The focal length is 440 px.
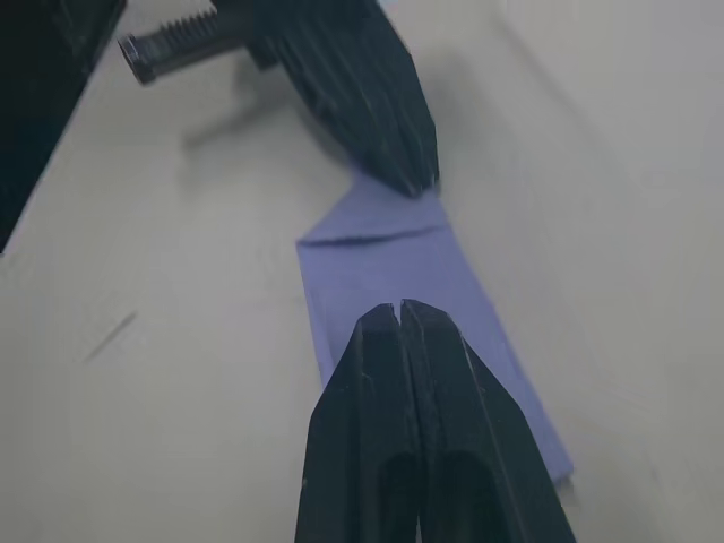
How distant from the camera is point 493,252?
133 millimetres

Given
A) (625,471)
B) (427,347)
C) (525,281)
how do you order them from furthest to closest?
(525,281) → (625,471) → (427,347)

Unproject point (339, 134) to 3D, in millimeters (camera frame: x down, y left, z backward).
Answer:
(-43, 7, -142)

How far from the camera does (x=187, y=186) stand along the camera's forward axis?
15.8 cm

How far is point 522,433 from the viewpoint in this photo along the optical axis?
0.063m

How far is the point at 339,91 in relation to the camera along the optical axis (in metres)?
0.134

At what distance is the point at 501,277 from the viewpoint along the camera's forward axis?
12.9cm

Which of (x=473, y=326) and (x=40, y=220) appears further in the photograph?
(x=40, y=220)

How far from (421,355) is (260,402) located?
5.7cm

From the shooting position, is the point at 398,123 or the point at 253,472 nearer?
the point at 253,472

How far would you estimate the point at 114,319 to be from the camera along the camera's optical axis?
5.10 inches

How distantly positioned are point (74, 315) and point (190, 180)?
59 millimetres

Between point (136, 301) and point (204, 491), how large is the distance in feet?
0.199

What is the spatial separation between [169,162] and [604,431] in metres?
0.164

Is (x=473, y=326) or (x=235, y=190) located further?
(x=235, y=190)

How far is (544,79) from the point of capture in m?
0.176

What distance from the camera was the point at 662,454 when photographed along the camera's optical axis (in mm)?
102

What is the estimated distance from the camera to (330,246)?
0.131m

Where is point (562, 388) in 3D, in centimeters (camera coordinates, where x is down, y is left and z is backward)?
(3.0, -5.1, -11.1)

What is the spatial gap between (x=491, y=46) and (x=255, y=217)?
0.418 ft

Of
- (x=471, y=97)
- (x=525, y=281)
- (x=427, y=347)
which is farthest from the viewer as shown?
(x=471, y=97)

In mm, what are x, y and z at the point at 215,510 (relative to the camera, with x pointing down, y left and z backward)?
(54, 33, -99)

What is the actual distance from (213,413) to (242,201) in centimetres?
7.1
